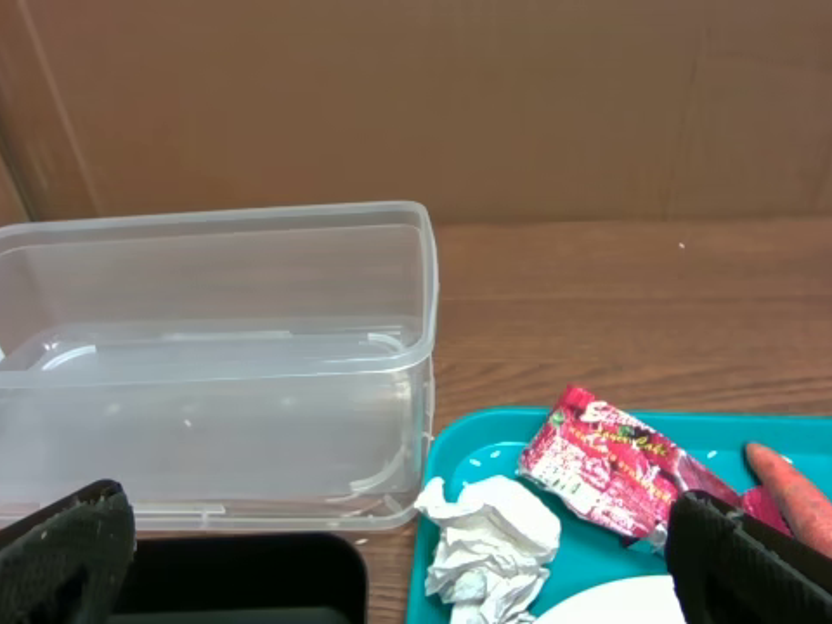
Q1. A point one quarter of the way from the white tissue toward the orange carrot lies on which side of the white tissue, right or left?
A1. right

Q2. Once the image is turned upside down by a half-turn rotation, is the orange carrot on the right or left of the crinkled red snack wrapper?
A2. left

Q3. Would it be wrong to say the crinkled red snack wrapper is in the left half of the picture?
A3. yes

